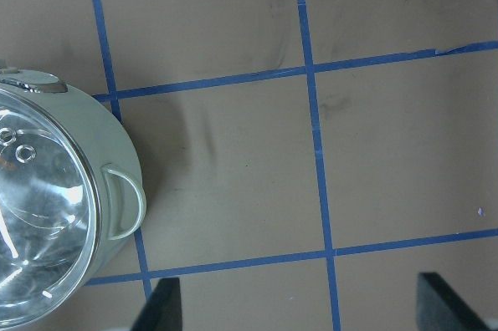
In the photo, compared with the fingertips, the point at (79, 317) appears lower.
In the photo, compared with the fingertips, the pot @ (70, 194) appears higher.
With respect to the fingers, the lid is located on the left.
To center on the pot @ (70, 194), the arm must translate left.
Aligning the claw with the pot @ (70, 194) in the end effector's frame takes 24 centimeters to the left and 3 centimeters down.
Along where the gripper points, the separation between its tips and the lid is 28 centimeters.
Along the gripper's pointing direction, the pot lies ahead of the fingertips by 28 centimeters.
